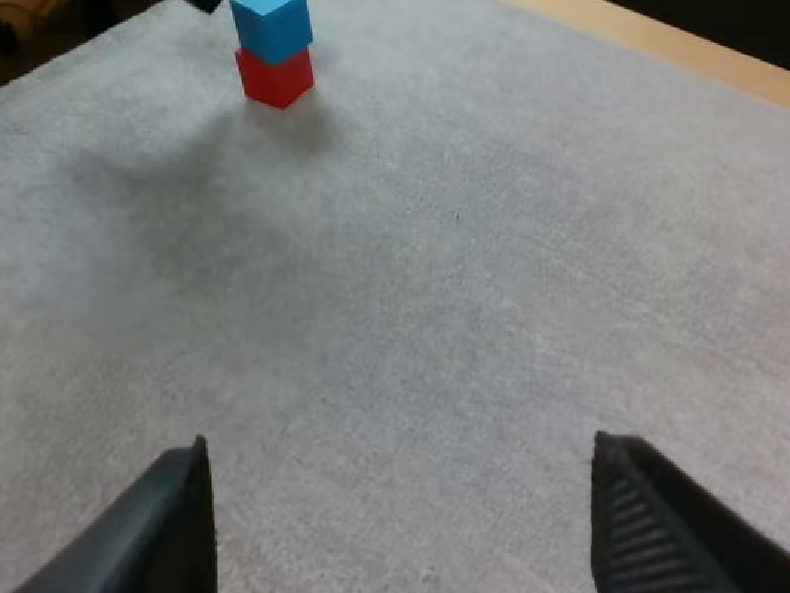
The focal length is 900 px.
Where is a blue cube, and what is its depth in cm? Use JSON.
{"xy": [271, 12], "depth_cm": 61.9}
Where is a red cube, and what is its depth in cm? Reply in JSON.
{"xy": [279, 83], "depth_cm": 65.9}
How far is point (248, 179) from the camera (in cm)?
62.1
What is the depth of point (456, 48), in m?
0.70
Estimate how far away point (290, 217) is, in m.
0.59
